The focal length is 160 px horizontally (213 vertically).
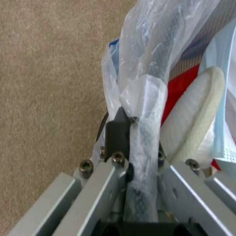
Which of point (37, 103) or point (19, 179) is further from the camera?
point (37, 103)

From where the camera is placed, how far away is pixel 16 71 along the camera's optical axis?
37.1 cm

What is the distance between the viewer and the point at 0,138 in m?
0.334

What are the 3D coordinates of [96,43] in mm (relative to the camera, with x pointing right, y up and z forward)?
(-61, 156, 443)

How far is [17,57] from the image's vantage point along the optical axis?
37.8 cm

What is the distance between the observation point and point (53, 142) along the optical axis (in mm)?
363

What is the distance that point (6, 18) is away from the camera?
390 mm

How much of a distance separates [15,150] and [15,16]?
0.258 metres

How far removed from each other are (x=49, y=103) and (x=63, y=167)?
12.0 centimetres

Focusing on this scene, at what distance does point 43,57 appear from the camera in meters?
0.396

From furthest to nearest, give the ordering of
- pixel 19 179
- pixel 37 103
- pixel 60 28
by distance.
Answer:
pixel 60 28 → pixel 37 103 → pixel 19 179

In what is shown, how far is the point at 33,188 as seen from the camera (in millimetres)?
333

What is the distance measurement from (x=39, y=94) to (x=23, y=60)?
0.253 feet

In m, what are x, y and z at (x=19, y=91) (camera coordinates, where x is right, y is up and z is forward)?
(-0.231, 0.047, 0.364)

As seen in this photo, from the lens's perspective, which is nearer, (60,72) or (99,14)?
(60,72)

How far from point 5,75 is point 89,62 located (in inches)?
7.93

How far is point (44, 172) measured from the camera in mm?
345

